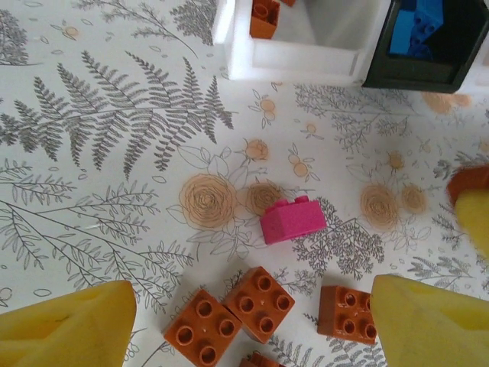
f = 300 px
Check the length of the magenta brick at (293,219). [mm]
Answer: 42
How do the loose brown bricks at (260,293) and the black tray at (416,75) compare, which is closer to the camera?
Answer: loose brown bricks
What is the distance between the camera and the magenta brick at (293,219)? [mm]
Answer: 187
The magenta brick at (293,219) width? [mm]
Answer: 24
